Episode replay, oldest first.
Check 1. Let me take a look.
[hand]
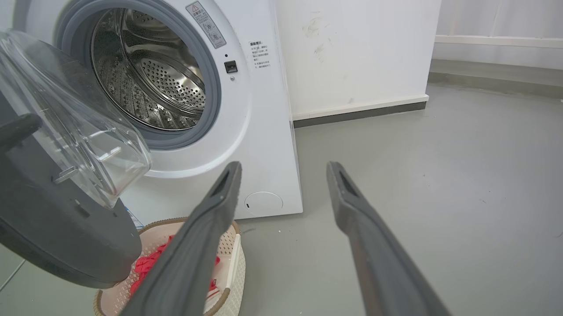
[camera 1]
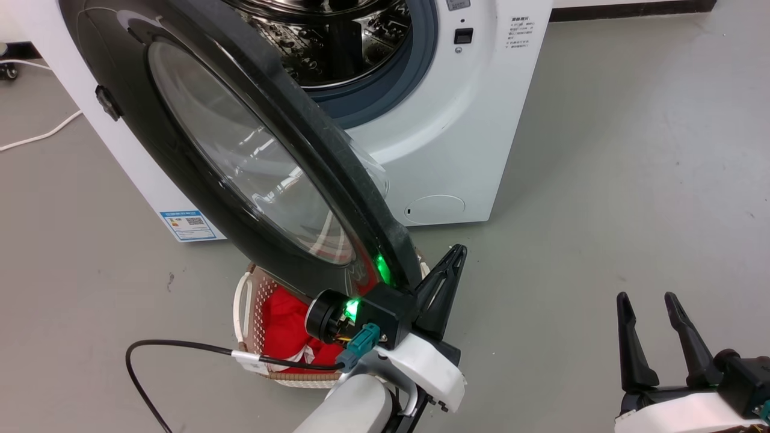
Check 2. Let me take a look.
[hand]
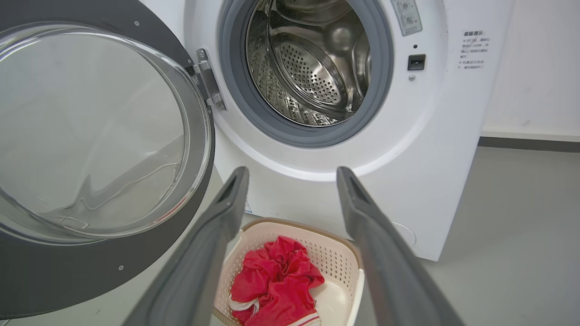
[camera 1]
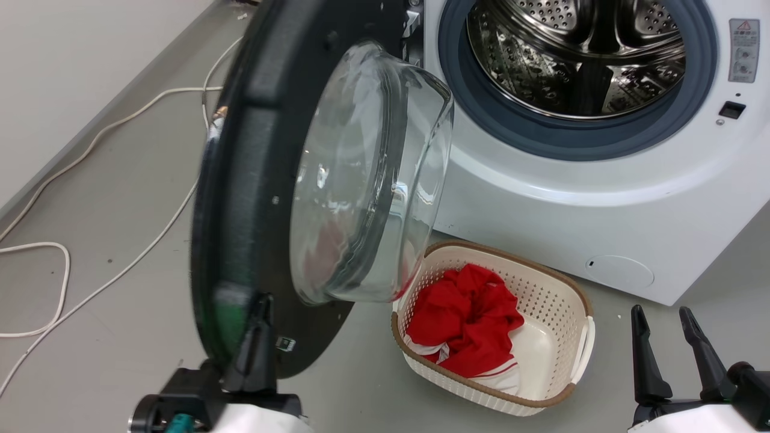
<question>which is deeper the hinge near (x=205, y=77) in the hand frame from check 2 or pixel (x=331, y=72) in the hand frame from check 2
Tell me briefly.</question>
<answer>My answer is pixel (x=331, y=72) in the hand frame from check 2.</answer>
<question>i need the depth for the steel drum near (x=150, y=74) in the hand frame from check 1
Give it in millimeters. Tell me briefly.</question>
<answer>The depth is 819 millimetres.</answer>
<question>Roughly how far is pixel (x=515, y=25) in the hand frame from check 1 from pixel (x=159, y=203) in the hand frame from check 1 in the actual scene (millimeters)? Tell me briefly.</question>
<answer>Roughly 1982 millimetres.</answer>
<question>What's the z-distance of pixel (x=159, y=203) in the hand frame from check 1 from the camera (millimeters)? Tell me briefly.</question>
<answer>That's 657 millimetres.</answer>
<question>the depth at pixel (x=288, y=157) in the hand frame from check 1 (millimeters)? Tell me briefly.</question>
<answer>Approximately 550 millimetres.</answer>
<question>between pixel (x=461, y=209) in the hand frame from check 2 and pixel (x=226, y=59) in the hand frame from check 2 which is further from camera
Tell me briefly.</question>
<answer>Pixel (x=461, y=209) in the hand frame from check 2 is the farther one.</answer>
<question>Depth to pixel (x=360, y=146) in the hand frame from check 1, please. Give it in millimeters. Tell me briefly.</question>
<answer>Pixel (x=360, y=146) in the hand frame from check 1 sits about 963 millimetres away.</answer>
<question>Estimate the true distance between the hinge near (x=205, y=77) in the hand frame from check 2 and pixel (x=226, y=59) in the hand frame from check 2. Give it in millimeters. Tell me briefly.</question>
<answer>approx 67 millimetres</answer>
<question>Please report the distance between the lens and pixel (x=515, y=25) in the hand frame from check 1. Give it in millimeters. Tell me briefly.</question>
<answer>I'd say 1141 millimetres.</answer>
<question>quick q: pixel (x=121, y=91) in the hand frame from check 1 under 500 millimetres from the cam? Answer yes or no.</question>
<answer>No.</answer>
